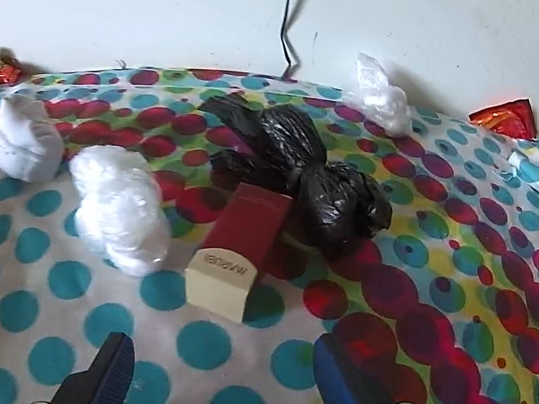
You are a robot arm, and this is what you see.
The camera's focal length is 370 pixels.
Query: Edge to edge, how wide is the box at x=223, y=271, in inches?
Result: Something like 1.1 in.
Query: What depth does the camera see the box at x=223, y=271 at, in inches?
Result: 6.1 in from the camera.
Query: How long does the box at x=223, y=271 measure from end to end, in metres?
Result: Maybe 0.065 m.
